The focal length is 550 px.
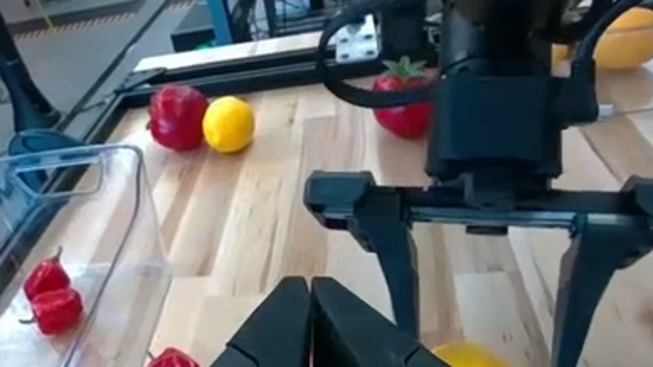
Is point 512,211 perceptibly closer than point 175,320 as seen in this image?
Yes

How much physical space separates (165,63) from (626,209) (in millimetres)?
706

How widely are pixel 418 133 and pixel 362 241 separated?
25.4 cm

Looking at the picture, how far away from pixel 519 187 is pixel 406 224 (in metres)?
0.054

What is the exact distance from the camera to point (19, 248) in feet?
1.494

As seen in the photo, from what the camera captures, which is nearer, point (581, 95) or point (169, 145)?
point (581, 95)

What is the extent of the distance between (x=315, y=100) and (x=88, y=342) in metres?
0.374

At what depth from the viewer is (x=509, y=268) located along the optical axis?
379 mm

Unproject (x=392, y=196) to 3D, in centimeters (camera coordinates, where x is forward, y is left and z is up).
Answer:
(27.8, -3.2, -0.7)

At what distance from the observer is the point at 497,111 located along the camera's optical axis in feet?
0.809

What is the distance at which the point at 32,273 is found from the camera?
40.1 centimetres

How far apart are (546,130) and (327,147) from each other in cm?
31.5

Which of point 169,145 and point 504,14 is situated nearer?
point 504,14

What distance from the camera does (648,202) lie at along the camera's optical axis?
0.244 meters

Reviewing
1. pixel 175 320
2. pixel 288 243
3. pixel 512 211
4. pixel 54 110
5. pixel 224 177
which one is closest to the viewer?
pixel 512 211

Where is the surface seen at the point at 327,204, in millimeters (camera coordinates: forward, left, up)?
(279, 0, -11)

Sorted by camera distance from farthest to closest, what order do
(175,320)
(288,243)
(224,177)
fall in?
1. (224,177)
2. (288,243)
3. (175,320)

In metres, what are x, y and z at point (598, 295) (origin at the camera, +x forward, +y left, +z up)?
(0.249, -0.117, -0.049)

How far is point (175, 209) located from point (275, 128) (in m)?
0.155

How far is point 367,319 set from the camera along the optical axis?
85 mm

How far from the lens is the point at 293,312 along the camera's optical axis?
0.086 m

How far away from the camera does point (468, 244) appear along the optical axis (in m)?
0.404

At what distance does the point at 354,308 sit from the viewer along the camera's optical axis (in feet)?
0.292
